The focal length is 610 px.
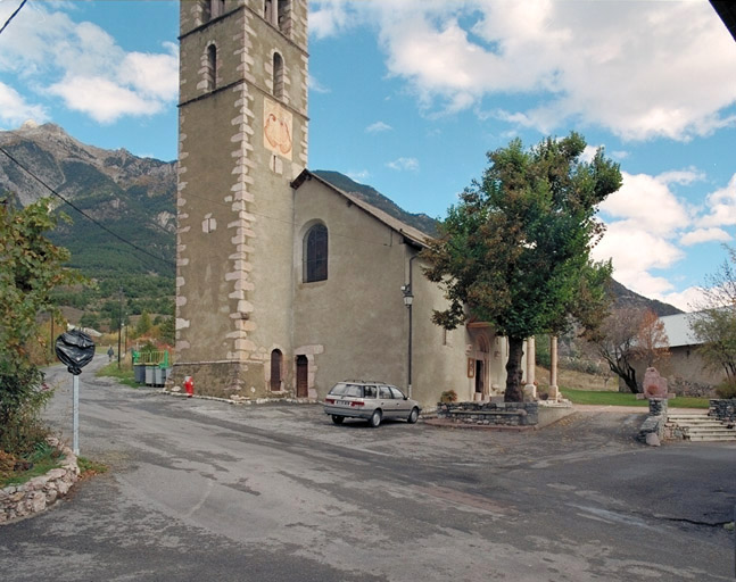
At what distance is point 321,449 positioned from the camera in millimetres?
14562

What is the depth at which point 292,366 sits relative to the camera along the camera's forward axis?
91.6ft

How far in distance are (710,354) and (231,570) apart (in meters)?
33.8

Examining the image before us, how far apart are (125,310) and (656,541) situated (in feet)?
257

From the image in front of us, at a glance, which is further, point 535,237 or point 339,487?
point 535,237

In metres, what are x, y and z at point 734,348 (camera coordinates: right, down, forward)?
(17.33, 2.72, 29.08)

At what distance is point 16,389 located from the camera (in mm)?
9914

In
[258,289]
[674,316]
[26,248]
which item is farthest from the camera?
[674,316]

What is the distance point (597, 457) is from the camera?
587 inches

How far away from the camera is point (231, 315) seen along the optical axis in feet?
85.0

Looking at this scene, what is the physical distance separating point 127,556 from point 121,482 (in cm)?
361

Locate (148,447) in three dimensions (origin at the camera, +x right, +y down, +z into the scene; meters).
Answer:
(-4.76, 3.39, 13.31)

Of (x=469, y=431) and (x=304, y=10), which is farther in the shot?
(x=304, y=10)

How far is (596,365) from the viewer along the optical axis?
6631 centimetres

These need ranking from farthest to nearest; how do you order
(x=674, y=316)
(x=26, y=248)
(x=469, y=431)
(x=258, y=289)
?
(x=674, y=316) → (x=258, y=289) → (x=469, y=431) → (x=26, y=248)

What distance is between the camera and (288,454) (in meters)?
13.4

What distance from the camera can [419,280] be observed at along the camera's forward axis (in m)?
25.7

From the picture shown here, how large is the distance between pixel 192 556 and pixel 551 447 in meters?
12.0

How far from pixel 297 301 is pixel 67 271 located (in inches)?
696

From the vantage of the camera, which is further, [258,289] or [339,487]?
[258,289]

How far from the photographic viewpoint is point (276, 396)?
88.3 ft

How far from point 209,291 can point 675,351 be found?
34072 mm

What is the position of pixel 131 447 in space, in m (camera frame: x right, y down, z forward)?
(-5.08, 3.36, 13.19)
